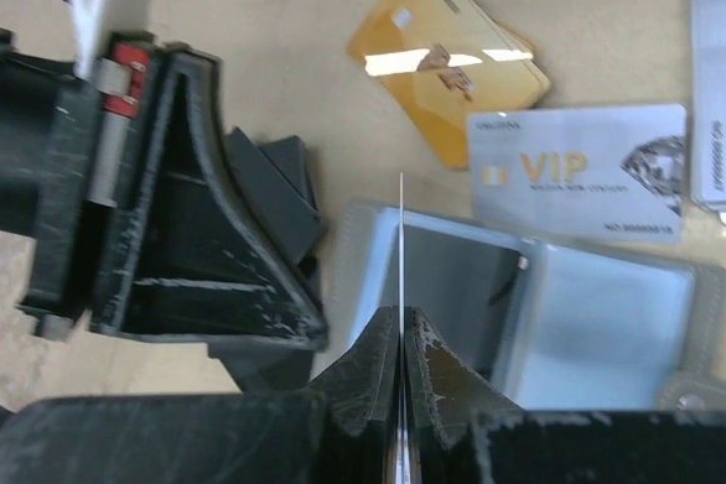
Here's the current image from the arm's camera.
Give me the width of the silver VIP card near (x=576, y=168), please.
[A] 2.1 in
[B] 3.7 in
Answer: A
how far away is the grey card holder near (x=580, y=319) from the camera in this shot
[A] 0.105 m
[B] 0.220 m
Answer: B
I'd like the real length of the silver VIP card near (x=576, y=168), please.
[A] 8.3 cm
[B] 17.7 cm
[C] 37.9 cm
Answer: A
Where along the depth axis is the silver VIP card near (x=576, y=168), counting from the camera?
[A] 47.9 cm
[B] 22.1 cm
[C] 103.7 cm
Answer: B
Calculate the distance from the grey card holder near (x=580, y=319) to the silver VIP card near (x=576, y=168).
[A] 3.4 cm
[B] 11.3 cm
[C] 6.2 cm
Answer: C
